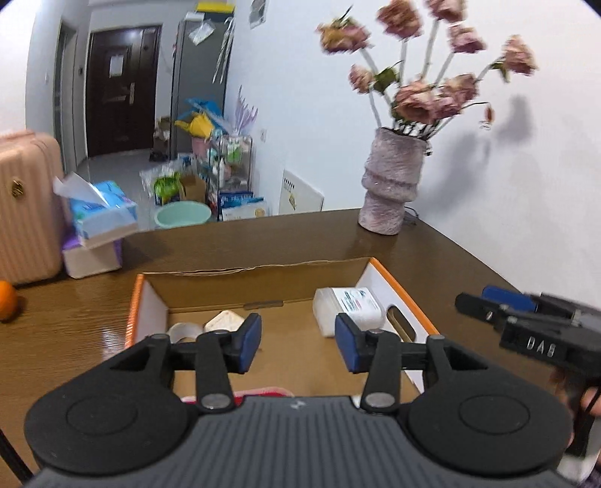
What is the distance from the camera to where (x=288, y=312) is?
0.390 meters

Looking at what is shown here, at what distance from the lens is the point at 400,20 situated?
300 millimetres

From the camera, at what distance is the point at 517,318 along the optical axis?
13.8cm

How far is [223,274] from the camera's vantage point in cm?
34.8

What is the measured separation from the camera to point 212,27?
2.031 m

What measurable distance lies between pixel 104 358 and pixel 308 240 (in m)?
0.434

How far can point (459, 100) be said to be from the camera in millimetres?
398

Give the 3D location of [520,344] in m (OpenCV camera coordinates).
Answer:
(0.142, 0.061, 0.132)

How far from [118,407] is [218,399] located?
2.5cm

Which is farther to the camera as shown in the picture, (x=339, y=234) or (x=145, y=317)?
(x=339, y=234)

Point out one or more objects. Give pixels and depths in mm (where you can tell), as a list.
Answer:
- open cardboard box (263, 280): 373 mm
- orange (8, 300)
- pale angular packet (225, 322): 315 mm

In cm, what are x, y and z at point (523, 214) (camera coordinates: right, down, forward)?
(51.6, -8.3, 49.2)

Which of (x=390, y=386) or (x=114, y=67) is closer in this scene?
(x=390, y=386)

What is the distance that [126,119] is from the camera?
3402 mm

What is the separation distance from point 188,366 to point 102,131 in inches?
188.89

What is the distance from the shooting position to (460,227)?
0.667m

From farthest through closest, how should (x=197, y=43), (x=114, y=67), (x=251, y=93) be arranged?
(x=114, y=67)
(x=197, y=43)
(x=251, y=93)

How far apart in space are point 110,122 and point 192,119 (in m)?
2.266
